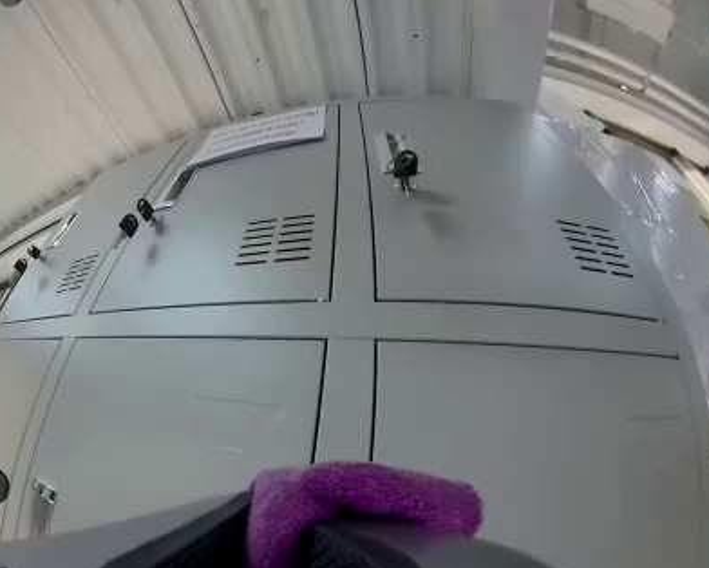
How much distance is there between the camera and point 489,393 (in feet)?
0.494

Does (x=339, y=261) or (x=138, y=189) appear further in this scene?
(x=138, y=189)

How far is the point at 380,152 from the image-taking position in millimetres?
331

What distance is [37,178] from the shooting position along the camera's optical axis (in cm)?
122.7

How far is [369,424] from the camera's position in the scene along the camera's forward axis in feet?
0.458

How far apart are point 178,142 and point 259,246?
0.442 metres

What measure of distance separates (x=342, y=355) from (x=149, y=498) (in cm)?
15.7

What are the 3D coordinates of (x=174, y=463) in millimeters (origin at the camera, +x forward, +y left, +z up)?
(117, 106, -108)

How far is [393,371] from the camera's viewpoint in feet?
0.524

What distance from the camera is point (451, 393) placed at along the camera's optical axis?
0.151 m

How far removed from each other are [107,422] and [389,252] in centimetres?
25.8

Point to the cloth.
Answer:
[274,532]

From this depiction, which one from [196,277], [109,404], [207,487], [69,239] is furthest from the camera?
[69,239]

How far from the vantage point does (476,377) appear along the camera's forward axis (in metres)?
0.157

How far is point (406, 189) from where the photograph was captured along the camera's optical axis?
0.272 metres

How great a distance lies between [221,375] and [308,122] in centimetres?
40.7

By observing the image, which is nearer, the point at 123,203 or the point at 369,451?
the point at 369,451

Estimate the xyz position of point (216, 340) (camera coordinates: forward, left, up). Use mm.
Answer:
(175, 98, -38)
